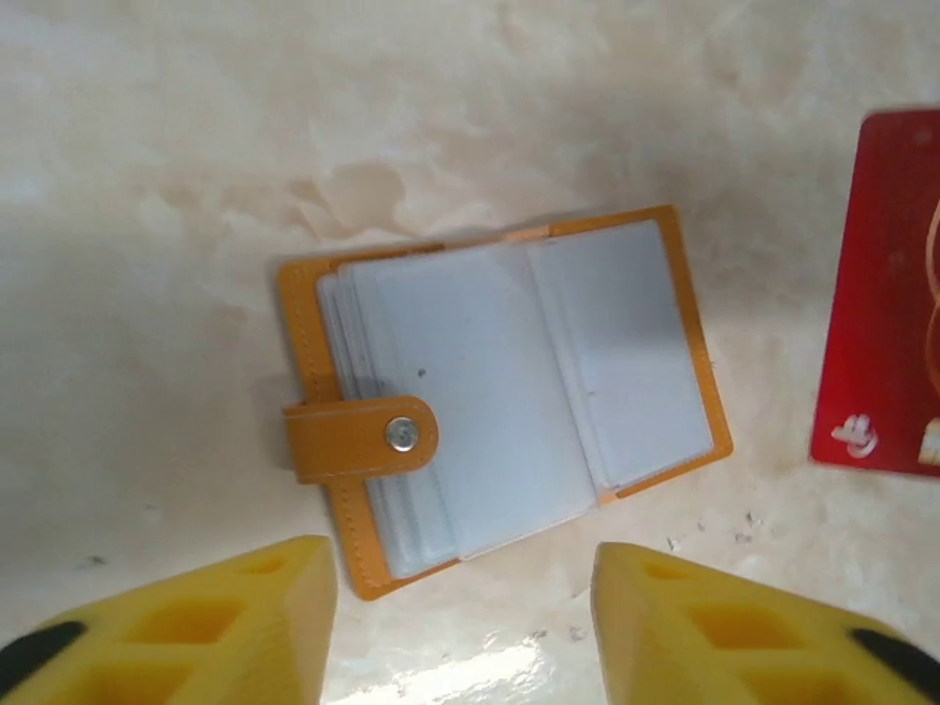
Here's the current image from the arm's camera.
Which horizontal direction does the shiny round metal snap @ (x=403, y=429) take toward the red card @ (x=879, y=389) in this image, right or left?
Right

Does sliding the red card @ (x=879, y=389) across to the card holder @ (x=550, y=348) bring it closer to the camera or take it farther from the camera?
Farther

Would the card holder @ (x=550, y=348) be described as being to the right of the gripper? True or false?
True

